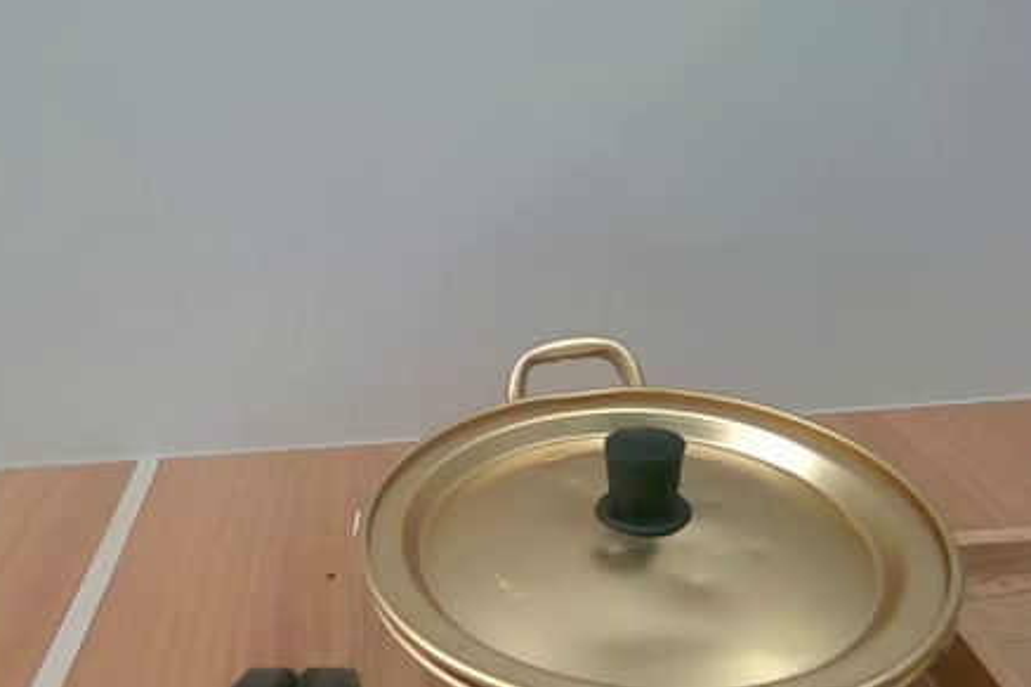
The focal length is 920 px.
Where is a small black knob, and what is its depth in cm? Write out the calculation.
Pixel: (647, 482)
Edge pixels: (642, 426), (642, 537)
Apparent size = 537 - 426 = 111 px
Real size ~ 3.3 cm
Distance = focal length * real size / apparent size = 920 * 3.3 / 111 = 27.4 cm
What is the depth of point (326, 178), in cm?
41.5
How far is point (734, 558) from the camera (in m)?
0.25
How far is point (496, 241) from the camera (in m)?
0.43
